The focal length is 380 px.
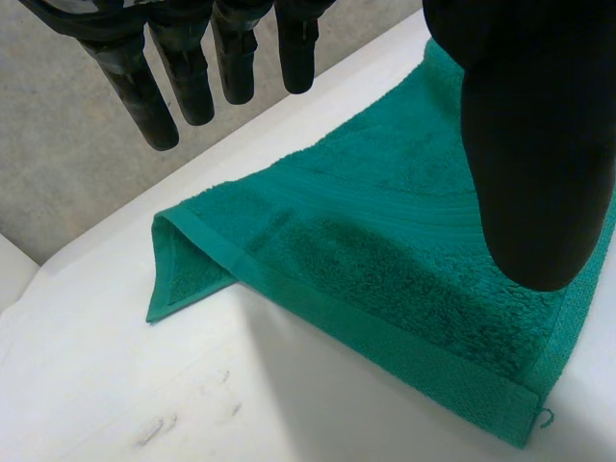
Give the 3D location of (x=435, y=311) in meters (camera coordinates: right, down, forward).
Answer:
(0.053, 0.032, 0.158)

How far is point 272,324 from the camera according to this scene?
0.692ft

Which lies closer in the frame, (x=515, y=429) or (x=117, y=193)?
(x=515, y=429)

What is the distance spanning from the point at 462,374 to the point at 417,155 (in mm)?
163

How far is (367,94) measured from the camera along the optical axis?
445mm

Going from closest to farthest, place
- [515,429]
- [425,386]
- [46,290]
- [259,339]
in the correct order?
[515,429] < [425,386] < [259,339] < [46,290]

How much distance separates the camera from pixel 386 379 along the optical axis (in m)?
0.150

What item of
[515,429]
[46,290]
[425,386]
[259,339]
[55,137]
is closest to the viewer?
[515,429]

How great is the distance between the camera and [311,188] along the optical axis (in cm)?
27.8

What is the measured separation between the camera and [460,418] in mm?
125

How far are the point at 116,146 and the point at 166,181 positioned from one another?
0.334 feet

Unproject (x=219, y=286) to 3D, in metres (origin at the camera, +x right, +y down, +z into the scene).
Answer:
(-0.063, 0.037, 0.268)

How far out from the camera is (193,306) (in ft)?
0.883

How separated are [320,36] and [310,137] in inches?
14.58

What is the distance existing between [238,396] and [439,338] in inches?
3.93

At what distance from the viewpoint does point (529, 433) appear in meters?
0.113

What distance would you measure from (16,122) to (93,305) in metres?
0.415

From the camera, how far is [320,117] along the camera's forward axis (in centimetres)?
47.1

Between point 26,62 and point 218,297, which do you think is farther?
point 26,62

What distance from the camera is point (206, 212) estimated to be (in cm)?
29.2

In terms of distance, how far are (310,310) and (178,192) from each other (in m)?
0.418

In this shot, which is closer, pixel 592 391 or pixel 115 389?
pixel 592 391

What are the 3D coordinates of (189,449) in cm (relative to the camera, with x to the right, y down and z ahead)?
(-5.5, 9.9, 17.3)
